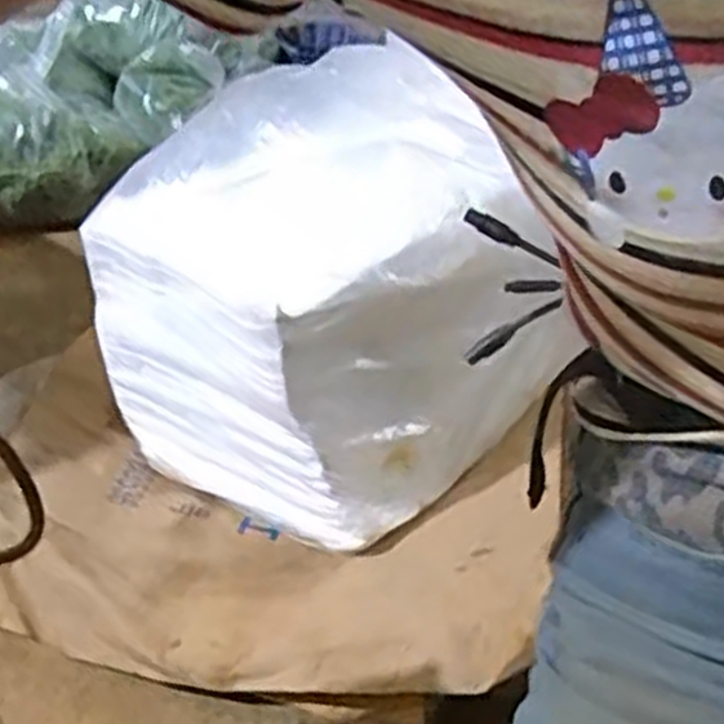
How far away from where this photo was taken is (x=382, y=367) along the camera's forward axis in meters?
0.89

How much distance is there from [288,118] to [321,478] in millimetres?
362

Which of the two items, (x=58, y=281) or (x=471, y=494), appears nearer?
(x=471, y=494)

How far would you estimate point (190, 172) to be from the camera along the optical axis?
38.51 inches

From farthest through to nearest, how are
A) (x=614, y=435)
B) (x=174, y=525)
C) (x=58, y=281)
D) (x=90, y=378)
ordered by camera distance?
(x=58, y=281) → (x=90, y=378) → (x=174, y=525) → (x=614, y=435)

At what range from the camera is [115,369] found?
0.97 meters

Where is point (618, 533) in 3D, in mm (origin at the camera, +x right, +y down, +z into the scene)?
(119, 80, 460)

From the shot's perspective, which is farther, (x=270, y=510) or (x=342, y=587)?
(x=270, y=510)

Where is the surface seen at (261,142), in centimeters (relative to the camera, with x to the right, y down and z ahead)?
(-9.9, -21.5, 97.4)

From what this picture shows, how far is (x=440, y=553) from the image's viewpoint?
87.4 centimetres

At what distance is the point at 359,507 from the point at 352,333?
15.8 cm

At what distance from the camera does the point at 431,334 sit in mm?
931

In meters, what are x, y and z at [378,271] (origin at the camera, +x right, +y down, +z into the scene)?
(0.014, -0.077, 0.846)

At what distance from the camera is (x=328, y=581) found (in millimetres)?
861

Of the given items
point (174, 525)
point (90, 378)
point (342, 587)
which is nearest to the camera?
point (342, 587)

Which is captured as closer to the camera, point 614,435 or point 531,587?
point 614,435

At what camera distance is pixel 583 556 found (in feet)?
1.56

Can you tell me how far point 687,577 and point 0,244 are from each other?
1.32 metres

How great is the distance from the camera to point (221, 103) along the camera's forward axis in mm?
1014

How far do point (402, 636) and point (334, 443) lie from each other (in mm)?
181

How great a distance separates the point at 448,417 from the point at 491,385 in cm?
6.7

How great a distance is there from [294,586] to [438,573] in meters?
0.12

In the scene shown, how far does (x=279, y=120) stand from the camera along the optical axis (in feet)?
3.22
